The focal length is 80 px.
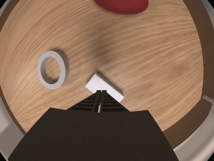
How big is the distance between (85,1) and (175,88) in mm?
415

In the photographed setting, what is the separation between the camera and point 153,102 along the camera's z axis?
9.00 inches

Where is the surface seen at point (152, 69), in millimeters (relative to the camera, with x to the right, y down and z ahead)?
(131, -30, 201)

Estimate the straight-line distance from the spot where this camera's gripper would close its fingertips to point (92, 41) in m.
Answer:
0.13

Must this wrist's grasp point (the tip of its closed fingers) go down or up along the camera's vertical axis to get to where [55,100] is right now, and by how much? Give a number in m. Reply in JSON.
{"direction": "down", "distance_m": 0.047}

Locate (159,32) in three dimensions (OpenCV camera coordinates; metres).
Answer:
(0.157, -0.142, 0.171)

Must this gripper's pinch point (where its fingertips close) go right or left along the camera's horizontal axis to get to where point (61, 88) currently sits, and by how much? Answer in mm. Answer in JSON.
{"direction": "left", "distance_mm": 129}

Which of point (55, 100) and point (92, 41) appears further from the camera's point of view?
point (55, 100)

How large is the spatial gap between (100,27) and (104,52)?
6.7 centimetres

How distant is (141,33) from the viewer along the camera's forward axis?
6.89 inches

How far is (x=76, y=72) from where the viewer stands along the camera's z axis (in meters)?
0.20

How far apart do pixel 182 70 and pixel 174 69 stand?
0.05 meters

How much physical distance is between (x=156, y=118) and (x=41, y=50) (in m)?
0.48

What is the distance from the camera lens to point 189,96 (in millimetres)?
232

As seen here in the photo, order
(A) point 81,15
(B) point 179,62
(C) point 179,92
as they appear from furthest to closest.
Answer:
(C) point 179,92
(B) point 179,62
(A) point 81,15

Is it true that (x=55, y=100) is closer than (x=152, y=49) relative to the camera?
No

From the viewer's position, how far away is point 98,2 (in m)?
0.13

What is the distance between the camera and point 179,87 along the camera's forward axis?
218mm

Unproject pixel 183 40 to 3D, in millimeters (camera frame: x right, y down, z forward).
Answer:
(286, -147, 171)

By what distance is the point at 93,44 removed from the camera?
184 mm

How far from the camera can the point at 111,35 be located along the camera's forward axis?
0.585 feet

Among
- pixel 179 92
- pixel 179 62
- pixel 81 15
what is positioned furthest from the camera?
pixel 179 92

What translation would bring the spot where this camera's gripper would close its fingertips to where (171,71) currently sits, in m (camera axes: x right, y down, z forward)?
(0.224, -0.050, 0.064)

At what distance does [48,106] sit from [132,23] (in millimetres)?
383

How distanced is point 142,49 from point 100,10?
15.7cm

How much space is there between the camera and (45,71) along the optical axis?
0.641ft
